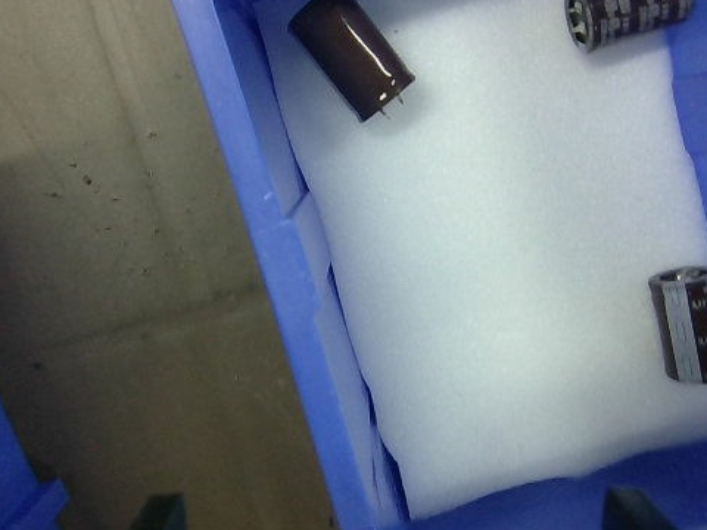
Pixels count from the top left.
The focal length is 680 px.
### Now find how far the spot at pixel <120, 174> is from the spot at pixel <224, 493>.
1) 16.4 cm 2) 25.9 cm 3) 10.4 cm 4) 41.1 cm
1) 16.4 cm

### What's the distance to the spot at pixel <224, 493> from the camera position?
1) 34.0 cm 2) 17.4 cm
1) 34.0 cm

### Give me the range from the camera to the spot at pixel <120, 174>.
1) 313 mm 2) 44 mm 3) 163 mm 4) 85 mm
1) 313 mm

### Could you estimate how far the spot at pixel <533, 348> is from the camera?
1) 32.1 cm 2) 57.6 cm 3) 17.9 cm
1) 32.1 cm

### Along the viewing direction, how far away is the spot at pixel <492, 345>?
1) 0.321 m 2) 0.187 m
1) 0.321 m

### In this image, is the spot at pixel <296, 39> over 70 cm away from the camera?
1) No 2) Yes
1) No

